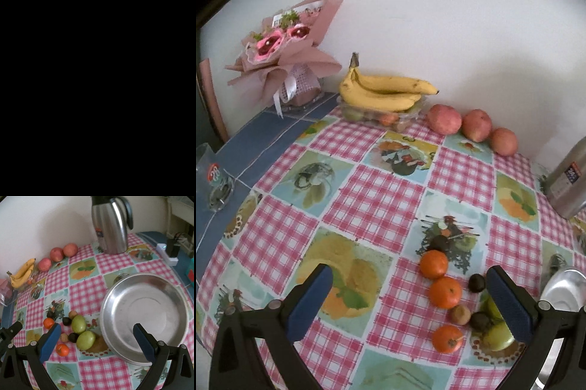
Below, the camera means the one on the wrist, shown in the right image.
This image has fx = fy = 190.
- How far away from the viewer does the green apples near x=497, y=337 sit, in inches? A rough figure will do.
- Somewhere near 6 in.
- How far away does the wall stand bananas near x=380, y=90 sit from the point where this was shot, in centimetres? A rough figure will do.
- Somewhere near 36 cm.
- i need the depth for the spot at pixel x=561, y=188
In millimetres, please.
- About 274 mm.
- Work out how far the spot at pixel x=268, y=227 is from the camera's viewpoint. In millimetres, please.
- Its depth is about 236 mm.
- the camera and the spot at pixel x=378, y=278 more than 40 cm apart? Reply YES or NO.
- NO
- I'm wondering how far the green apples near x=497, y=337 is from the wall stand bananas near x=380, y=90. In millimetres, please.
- It comes to 481 mm.
